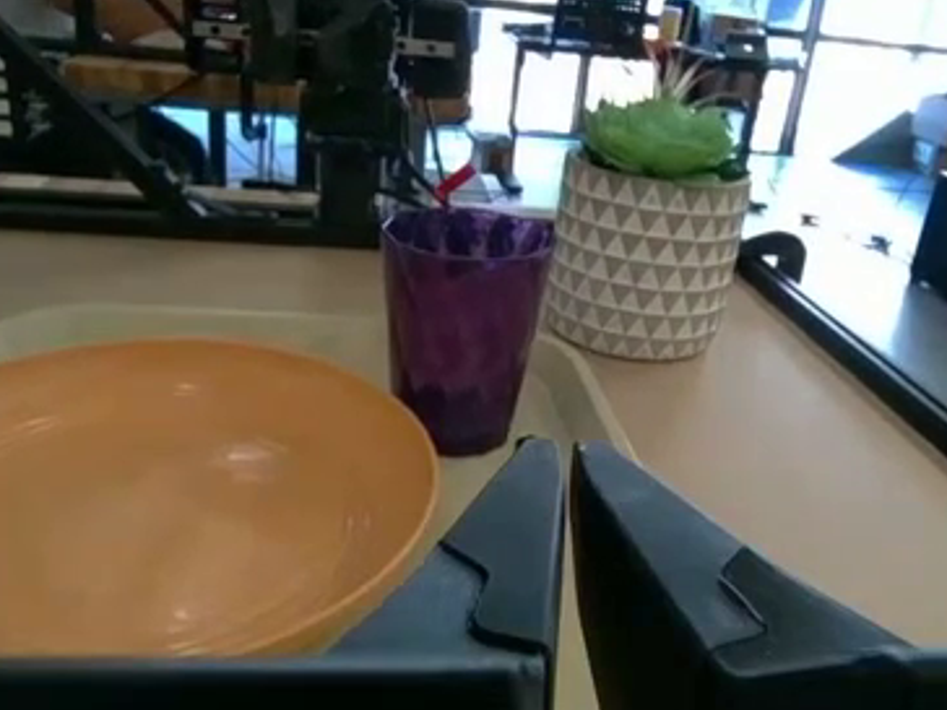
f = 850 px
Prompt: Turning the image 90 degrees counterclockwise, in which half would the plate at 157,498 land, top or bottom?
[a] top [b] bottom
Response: [b] bottom

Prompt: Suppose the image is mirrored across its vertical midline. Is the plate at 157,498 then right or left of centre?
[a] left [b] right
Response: [b] right

